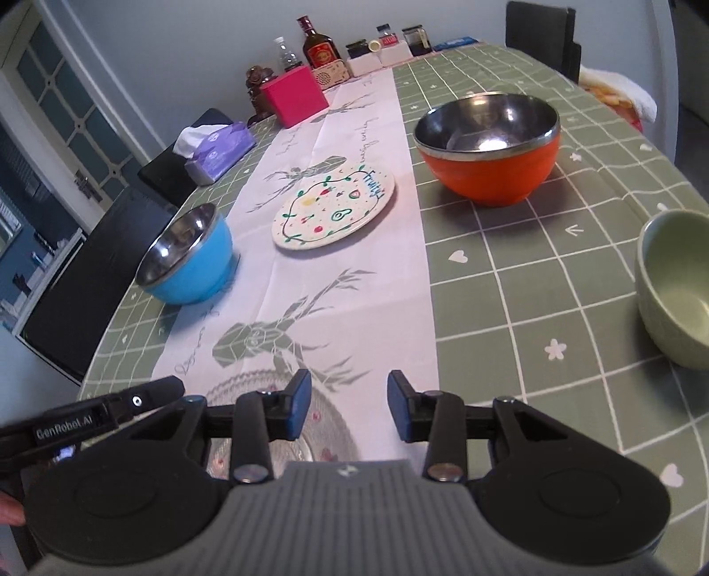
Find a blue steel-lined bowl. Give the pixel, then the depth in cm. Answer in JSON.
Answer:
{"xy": [188, 261], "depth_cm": 29.5}

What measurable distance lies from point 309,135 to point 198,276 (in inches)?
16.16

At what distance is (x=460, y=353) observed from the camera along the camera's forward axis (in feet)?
0.63

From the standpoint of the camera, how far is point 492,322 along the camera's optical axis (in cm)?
19.6

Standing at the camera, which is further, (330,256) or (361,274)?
(330,256)

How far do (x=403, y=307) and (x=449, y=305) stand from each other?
3.4cm

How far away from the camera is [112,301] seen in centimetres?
49.9

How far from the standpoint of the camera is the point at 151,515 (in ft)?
0.13

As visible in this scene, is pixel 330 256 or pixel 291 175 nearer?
pixel 330 256

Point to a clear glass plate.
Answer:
(328, 438)

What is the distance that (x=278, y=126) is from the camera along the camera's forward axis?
29.76 inches

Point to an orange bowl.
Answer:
(487,146)

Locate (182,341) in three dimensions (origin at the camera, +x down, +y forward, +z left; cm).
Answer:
(4.6, 32.8, 18.1)

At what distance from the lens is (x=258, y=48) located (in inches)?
32.58

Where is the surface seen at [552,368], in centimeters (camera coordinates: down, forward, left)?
(3.9, 16.1, -11.5)

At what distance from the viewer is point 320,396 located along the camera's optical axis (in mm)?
215

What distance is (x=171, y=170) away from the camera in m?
0.71

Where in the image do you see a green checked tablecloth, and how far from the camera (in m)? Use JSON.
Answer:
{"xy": [531, 274], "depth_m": 0.204}

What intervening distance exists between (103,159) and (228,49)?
1.05m

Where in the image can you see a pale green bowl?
[675,283]

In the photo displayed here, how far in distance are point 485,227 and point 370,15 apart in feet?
3.07

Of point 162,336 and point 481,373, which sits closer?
point 481,373
